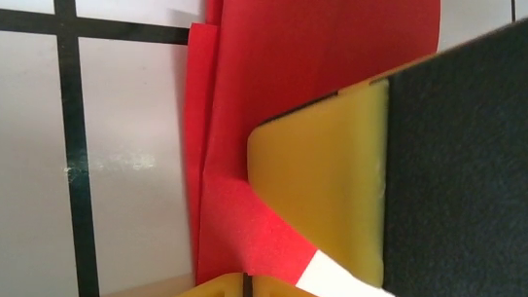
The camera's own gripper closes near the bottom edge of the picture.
The gripper's remaining advance to be level with the red paper at (332, 0) is 0.050 m.
Centering the claw on the red paper at (332, 0) means moving it 0.024 m to the right and 0.063 m up.
